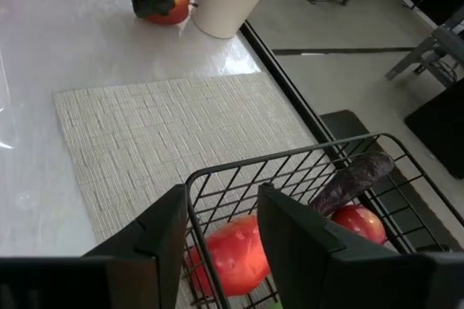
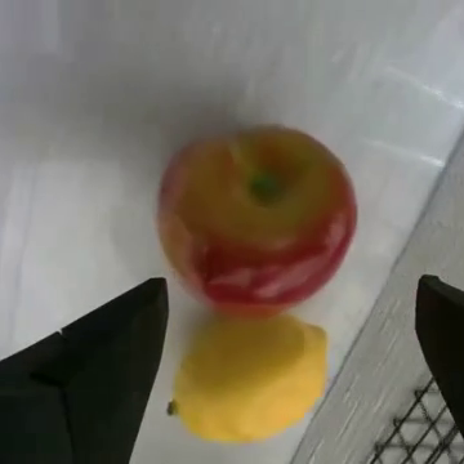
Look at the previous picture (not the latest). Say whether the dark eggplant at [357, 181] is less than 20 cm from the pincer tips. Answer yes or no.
No
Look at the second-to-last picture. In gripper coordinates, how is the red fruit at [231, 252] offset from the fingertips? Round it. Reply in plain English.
Move 2 cm to the right, 11 cm down and 11 cm forward.
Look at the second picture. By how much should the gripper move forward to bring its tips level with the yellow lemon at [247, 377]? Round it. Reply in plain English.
4 cm more.
